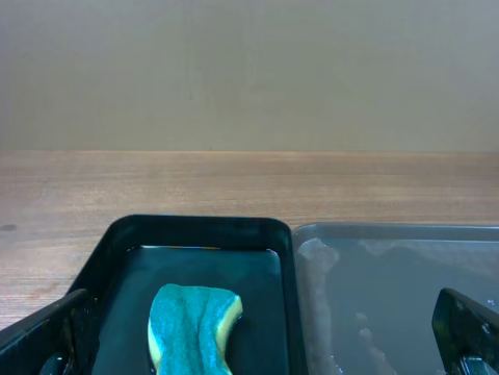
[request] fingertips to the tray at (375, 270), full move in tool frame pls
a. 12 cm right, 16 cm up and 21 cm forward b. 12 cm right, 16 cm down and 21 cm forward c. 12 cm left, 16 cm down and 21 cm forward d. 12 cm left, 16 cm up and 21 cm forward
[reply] b
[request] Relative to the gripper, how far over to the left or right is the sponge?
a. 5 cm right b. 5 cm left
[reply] b
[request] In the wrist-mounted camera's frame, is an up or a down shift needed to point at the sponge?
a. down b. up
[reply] a
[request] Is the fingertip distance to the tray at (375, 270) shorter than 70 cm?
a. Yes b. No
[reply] a
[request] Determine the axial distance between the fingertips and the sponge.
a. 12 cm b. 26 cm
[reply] a
